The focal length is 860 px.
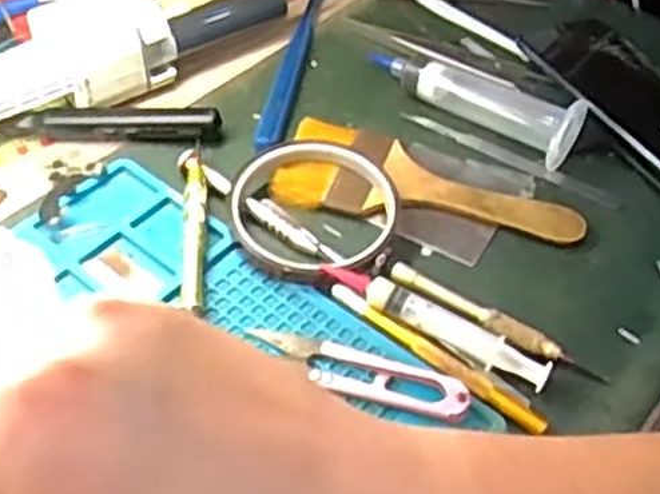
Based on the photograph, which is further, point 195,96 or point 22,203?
point 195,96

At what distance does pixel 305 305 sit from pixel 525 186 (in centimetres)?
14.7

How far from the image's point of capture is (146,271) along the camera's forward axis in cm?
42.4

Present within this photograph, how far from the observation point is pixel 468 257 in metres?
0.436

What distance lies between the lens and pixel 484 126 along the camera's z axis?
50.0 cm

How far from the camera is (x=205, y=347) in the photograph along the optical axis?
18.1 cm

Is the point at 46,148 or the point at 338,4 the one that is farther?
the point at 338,4

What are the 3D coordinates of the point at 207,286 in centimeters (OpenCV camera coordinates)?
(-5.9, 1.9, 41.9)

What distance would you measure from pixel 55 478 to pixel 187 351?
36mm

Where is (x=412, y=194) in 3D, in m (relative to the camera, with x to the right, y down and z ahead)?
(0.044, -0.028, 0.461)

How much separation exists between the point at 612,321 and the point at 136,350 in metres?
0.303

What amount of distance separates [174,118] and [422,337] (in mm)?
190

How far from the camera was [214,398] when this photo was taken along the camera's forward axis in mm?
169

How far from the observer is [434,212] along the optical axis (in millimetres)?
453

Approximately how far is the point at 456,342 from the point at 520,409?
4.1 cm

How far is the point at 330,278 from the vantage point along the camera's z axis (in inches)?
16.36

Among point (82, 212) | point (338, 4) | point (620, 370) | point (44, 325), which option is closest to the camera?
point (44, 325)

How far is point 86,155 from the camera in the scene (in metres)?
0.482

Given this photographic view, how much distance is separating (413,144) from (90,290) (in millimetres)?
196

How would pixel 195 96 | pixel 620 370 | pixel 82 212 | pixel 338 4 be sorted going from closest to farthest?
pixel 620 370, pixel 82 212, pixel 195 96, pixel 338 4

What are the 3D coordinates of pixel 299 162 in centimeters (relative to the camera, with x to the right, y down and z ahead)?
(-1.6, -4.6, 46.7)

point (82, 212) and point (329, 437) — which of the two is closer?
point (329, 437)

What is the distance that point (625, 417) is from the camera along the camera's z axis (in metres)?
0.376
